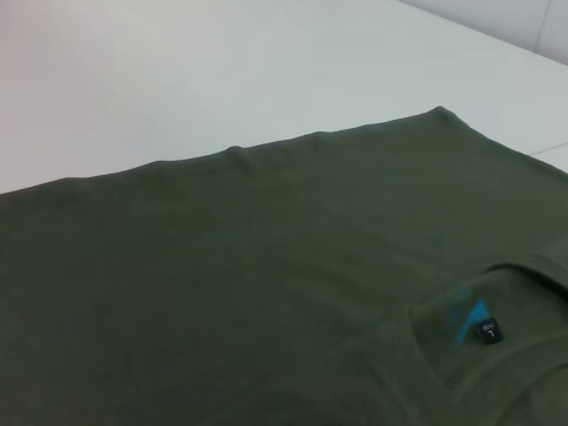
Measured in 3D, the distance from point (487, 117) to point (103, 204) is 420 mm.
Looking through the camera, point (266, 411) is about 329 mm away.
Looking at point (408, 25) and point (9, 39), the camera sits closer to point (9, 39).
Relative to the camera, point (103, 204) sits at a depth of 474 mm.
